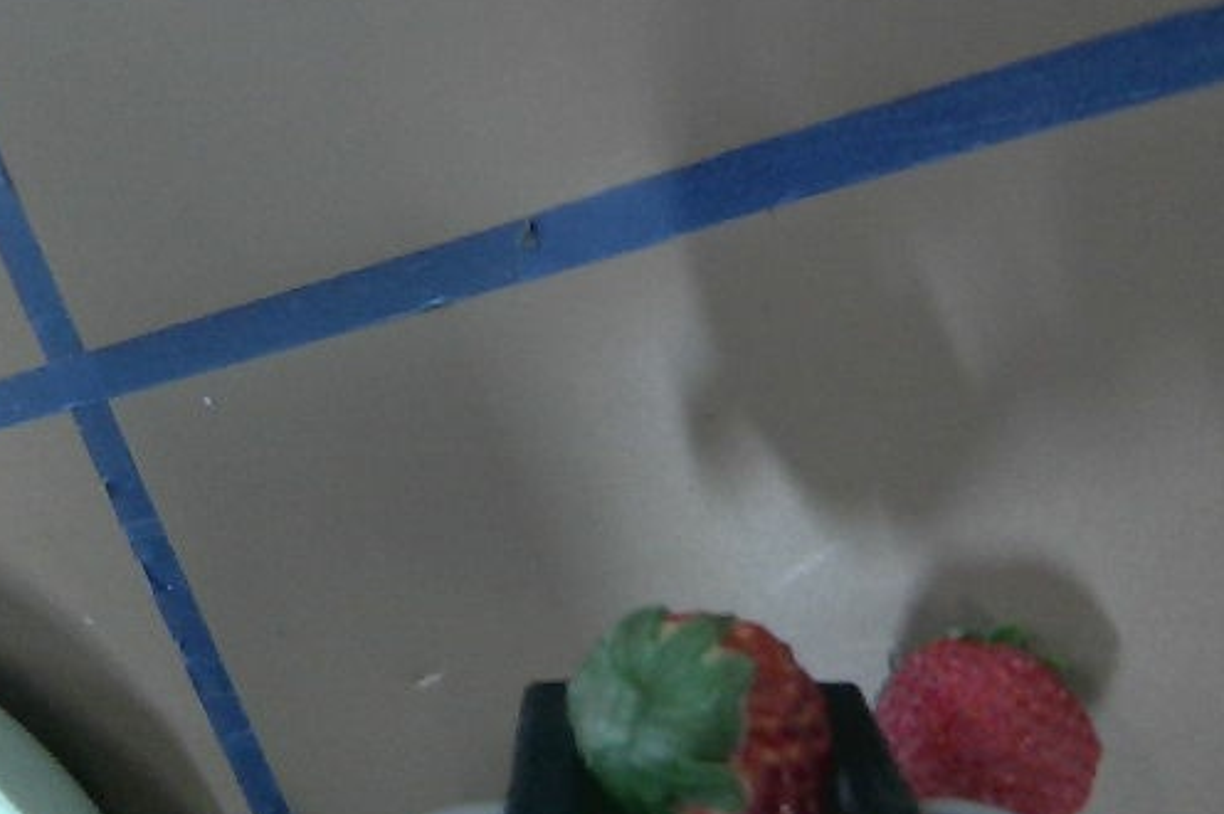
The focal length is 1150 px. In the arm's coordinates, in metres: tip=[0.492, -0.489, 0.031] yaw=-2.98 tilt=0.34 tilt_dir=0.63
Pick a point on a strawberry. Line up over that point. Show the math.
Strawberry: pixel (983, 721)
Spot straight below the gripper: (692, 754)
Gap right in the picture ≈ 0.038 m
Gap up in the picture ≈ 0.003 m
Picture right, in the arm's axes = (cos(yaw), sin(yaw)) = (cos(-2.98), sin(-2.98)) = (-0.987, -0.161)
Picture up, in the arm's axes = (-sin(yaw), cos(yaw)) = (0.161, -0.987)
Move = gap right × picture right + gap up × picture up = 0.038 × (-0.987, -0.161) + 0.003 × (0.161, -0.987) = (-0.037, -0.009) m
Target = tip + move = (0.492, -0.489) + (-0.037, -0.009) = (0.455, -0.498) m
Distance to move = √((-0.037)² + (-0.009)²) = 0.038 m
Lined up before the move (within 0.02 m)? 0.038 ≥ 0.02, so no
